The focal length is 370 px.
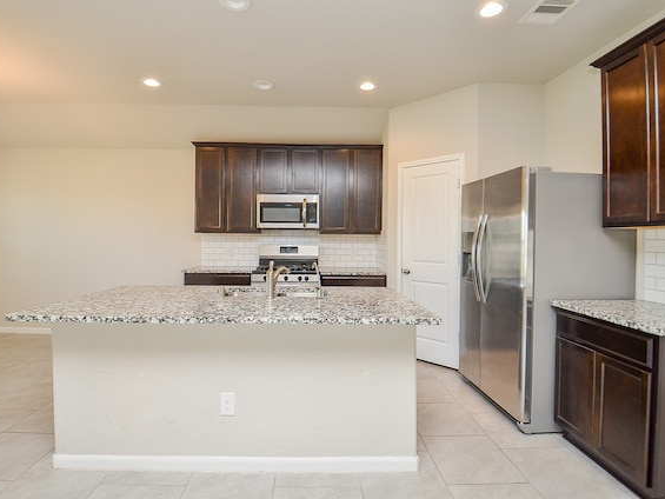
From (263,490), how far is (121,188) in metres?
4.29

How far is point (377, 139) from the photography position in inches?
180

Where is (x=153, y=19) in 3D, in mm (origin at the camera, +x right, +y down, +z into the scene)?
(-1200, -1542, 2417)

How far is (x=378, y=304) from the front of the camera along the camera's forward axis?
2.00m

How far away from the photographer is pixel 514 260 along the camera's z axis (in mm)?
2538

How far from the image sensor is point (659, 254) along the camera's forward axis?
2.37 metres

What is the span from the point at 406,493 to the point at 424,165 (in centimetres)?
291

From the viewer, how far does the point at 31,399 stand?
2825 mm

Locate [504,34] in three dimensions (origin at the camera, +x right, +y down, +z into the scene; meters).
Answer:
(1.23, -1.54, 2.65)

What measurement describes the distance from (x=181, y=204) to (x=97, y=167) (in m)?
1.20

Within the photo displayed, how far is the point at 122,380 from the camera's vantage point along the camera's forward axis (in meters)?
1.98

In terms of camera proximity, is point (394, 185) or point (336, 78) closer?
point (336, 78)

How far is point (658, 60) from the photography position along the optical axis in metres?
1.99

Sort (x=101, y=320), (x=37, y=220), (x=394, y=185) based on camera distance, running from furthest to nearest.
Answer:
(x=37, y=220), (x=394, y=185), (x=101, y=320)

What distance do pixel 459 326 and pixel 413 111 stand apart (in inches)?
88.5

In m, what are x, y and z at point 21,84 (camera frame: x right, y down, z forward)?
(-3.01, -1.60, 3.46)

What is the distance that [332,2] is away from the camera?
89.5 inches

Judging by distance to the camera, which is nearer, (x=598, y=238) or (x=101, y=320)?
(x=101, y=320)

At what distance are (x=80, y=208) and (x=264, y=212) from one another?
253cm

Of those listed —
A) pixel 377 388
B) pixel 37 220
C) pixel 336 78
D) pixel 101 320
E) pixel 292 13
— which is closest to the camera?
pixel 101 320

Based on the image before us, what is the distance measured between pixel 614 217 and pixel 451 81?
1.85 metres

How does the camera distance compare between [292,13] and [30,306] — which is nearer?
[292,13]

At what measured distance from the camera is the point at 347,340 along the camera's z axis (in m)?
1.99
